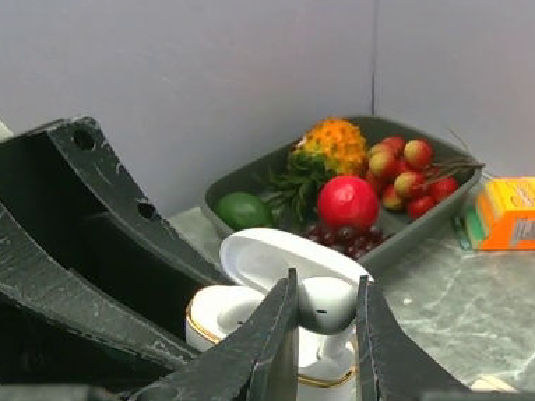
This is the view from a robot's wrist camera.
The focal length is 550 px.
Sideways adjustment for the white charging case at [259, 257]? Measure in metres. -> 0.022 m left
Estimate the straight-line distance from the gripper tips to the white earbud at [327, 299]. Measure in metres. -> 0.003 m
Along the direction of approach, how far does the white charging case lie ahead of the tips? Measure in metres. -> 0.018 m
